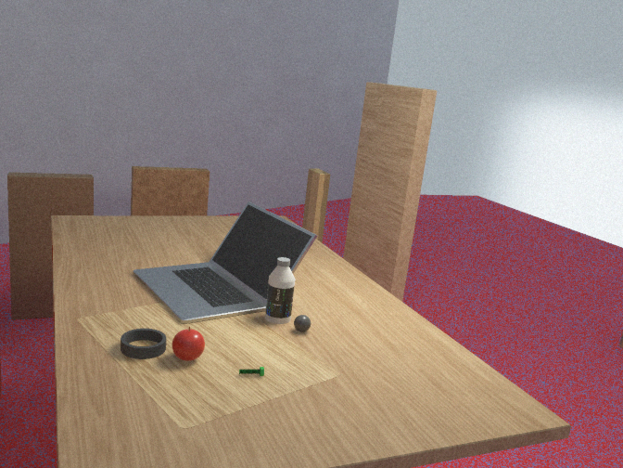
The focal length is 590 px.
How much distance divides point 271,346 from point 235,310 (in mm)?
176

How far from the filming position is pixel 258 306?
145.4 cm

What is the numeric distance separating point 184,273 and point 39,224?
1.366 m

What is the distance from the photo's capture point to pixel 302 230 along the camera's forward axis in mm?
1523

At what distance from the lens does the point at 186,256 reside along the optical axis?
1793 millimetres

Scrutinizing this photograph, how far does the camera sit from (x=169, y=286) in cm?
151.4

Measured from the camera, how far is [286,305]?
4.575 feet

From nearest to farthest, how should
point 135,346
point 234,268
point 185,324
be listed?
point 135,346 < point 185,324 < point 234,268

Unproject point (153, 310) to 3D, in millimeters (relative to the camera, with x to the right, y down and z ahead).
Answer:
(-377, 182, 1390)

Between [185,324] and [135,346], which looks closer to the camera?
[135,346]

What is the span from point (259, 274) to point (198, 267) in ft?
0.726

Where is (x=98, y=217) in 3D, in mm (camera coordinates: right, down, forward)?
(-767, -58, 2094)

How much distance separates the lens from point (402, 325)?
1478 millimetres

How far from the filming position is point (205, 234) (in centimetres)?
204.2

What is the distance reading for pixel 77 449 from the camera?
881 millimetres

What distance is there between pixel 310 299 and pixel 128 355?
55.0 cm

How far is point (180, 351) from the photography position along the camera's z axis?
1151 mm

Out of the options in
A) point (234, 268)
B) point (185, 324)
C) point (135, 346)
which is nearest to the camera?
point (135, 346)

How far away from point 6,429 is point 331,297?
4.070 feet

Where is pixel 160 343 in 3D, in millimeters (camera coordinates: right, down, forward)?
(-307, 222, 1187)

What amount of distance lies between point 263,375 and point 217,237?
938 millimetres

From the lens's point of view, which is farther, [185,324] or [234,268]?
[234,268]

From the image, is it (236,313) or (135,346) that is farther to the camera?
(236,313)
